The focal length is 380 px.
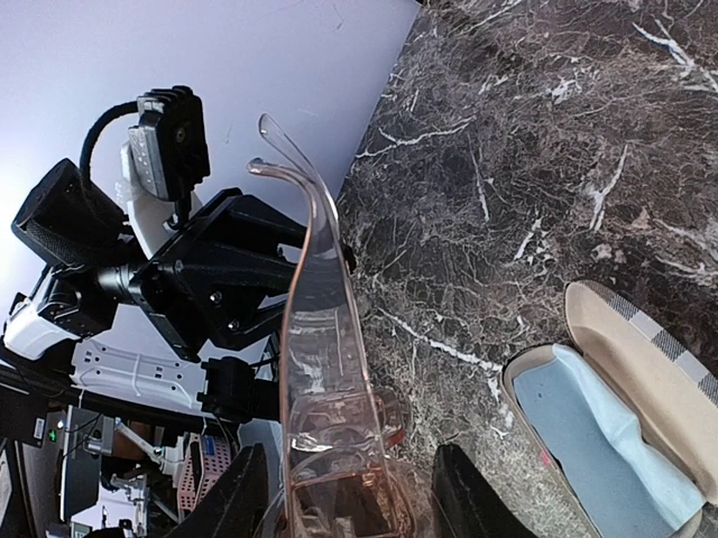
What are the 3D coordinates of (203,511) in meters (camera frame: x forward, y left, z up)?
(0.061, 0.028, -0.047)

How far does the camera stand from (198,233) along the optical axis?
195 millimetres

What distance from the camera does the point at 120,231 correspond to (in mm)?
225

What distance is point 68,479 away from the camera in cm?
69.0

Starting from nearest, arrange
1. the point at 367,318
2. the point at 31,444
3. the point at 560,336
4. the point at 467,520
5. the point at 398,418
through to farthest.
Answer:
the point at 467,520
the point at 560,336
the point at 398,418
the point at 367,318
the point at 31,444

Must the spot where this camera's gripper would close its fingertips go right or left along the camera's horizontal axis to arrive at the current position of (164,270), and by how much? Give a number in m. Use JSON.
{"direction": "left", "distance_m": 0.095}

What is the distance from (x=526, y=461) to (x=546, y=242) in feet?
0.534

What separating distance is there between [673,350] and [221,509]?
0.612ft

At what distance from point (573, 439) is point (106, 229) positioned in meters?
0.313

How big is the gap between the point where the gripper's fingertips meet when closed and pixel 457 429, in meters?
0.234

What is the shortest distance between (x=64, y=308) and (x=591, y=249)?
1.283ft

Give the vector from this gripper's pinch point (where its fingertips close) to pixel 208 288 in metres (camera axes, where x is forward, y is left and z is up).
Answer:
(0.096, 0.073, 0.042)

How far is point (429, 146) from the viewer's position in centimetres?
45.2

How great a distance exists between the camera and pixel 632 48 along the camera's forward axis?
21.7 cm

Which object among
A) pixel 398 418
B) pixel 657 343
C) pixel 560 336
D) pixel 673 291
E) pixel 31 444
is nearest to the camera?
pixel 657 343

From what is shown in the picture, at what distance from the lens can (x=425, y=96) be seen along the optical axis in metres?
0.489

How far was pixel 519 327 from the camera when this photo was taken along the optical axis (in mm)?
271

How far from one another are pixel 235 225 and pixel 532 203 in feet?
0.765

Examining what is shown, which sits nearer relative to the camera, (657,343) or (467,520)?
(467,520)

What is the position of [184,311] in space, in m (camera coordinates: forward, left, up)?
(0.202, 0.092, -0.023)

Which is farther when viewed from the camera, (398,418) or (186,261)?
(398,418)

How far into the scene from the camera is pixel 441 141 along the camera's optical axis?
0.429m

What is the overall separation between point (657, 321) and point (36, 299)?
478 mm

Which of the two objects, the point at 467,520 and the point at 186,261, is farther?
the point at 186,261

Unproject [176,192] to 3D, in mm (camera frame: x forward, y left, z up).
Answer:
(174, 84, 38)

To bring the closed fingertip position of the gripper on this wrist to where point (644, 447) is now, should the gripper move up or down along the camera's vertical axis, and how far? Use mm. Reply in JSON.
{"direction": "down", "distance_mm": 42}

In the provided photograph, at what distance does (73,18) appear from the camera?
43.8cm
